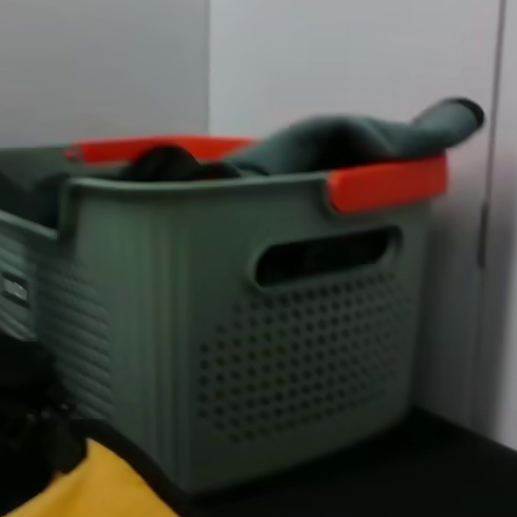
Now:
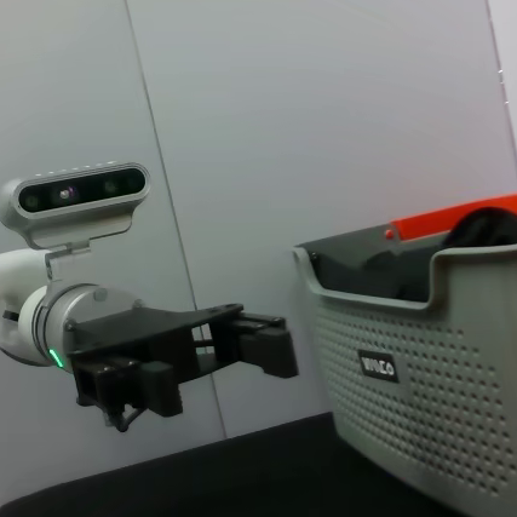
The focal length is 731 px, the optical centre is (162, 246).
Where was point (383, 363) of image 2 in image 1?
[19, 287]
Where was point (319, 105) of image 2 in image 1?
[20, 3]
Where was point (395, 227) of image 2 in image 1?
[79, 149]
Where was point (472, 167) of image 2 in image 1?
[165, 104]
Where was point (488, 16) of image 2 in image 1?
out of view
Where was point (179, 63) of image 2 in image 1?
out of view
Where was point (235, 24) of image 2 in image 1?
out of view
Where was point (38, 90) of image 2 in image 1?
out of view
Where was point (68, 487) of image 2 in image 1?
out of view
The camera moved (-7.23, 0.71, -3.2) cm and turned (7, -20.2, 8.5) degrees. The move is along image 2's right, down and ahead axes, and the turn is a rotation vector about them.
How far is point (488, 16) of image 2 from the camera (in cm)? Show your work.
Same point in image 1: out of view, so can't triangulate
Depth ≈ 82.8 cm
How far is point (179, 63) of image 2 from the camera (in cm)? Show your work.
Same point in image 1: out of view, so can't triangulate
Depth ≈ 76.7 cm
